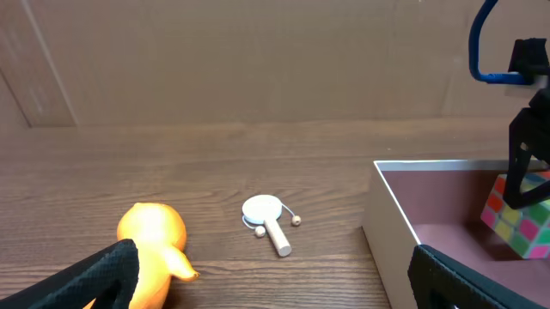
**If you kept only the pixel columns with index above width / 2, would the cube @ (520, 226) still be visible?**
Yes.

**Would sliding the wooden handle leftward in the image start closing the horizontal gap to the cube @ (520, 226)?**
No.

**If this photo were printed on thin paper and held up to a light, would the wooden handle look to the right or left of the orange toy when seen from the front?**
Right.

